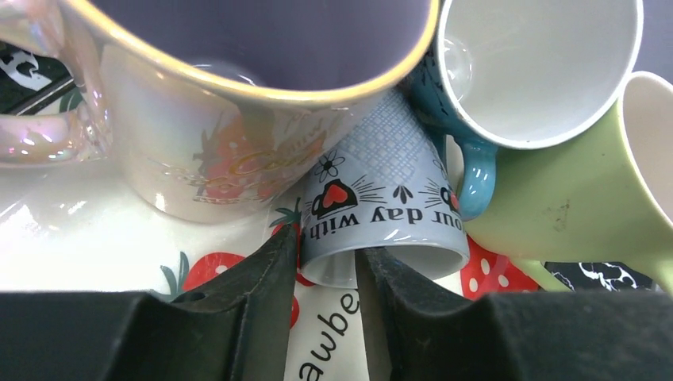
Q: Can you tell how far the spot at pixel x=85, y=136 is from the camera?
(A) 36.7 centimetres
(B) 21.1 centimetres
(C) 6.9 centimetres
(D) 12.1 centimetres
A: D
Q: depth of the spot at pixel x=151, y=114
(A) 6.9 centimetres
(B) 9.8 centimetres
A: A
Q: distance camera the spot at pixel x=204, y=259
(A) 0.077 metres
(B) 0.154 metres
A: B
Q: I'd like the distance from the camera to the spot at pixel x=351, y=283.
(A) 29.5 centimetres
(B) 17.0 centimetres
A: B
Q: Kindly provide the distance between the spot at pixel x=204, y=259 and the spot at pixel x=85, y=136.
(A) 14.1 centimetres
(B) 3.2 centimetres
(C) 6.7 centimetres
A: C
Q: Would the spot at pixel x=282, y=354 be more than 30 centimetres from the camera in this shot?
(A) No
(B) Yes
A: A
